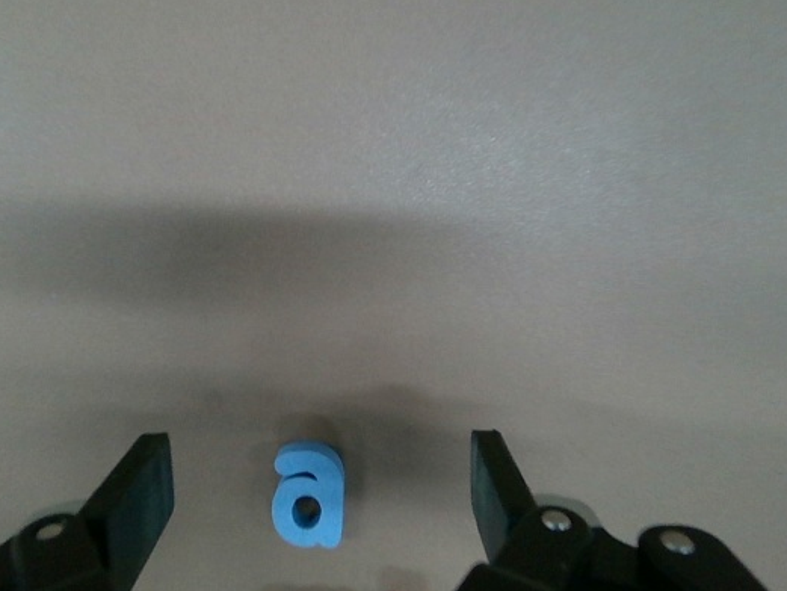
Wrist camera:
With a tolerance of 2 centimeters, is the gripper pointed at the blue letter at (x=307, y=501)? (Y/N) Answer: N
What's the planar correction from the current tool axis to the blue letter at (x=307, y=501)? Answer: 0.7 centimeters left, 3.5 centimeters down
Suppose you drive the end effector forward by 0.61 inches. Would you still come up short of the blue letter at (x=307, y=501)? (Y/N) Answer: Y
